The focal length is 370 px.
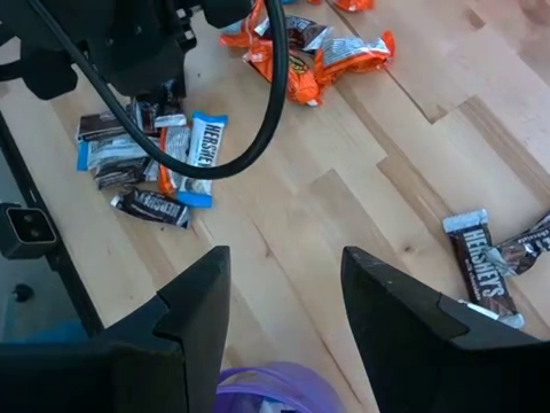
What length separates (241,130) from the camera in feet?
1.17

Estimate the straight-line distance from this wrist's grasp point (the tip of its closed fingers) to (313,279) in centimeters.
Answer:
22.4

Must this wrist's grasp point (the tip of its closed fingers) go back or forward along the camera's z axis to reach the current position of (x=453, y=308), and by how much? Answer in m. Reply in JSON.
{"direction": "back", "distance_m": 0.040}

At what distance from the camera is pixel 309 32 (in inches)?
13.07

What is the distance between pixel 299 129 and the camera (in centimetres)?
34.6

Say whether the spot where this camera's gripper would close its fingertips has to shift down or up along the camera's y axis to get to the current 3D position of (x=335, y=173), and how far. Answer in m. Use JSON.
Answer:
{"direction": "up", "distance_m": 0.047}

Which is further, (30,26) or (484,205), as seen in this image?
(484,205)

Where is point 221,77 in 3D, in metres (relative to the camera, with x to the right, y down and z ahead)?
(-0.053, -0.129, 0.369)

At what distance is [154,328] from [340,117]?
1.000 feet

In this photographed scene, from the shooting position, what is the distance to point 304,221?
1.098ft

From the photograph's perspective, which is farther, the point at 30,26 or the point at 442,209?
the point at 442,209

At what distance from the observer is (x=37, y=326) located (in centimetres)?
129.9

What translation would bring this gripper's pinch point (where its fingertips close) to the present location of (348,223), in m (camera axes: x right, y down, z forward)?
(0.058, -0.004, 0.217)

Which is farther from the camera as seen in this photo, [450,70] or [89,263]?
[89,263]

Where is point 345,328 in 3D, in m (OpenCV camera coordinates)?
(0.059, 0.103, 0.317)

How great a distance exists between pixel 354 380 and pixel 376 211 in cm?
14.1

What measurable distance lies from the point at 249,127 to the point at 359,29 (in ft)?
0.44

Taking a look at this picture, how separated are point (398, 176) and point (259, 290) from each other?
15.7 cm

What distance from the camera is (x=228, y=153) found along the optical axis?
0.36 metres

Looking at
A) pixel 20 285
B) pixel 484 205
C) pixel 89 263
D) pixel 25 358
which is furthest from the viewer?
pixel 20 285

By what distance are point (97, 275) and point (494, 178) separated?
1.235ft

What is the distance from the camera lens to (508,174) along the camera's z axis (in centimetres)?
30.3

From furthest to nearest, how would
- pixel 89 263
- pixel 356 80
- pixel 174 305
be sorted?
pixel 89 263 → pixel 356 80 → pixel 174 305

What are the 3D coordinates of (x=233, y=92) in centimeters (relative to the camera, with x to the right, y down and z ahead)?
(-4.1, -11.2, 36.4)

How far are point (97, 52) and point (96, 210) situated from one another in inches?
7.95

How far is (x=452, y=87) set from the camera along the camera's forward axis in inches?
12.61

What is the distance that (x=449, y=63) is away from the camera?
1.059 feet
